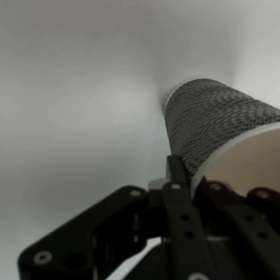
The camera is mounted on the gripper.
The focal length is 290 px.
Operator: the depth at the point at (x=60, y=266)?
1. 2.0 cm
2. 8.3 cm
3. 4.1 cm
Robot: 2
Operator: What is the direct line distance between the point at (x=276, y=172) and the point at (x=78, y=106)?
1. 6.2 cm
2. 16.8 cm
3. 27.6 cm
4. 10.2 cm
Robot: 2
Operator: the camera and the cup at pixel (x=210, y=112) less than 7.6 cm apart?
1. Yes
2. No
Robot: 2
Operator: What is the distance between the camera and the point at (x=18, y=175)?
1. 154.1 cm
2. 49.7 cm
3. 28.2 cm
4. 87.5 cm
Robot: 3
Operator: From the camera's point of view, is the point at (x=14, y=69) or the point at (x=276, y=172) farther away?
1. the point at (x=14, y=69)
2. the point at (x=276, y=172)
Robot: 1
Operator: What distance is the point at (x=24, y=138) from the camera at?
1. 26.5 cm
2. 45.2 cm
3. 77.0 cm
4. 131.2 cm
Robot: 1
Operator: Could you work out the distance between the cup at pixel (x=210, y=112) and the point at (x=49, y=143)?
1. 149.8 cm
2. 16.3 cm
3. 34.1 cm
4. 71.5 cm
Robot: 2
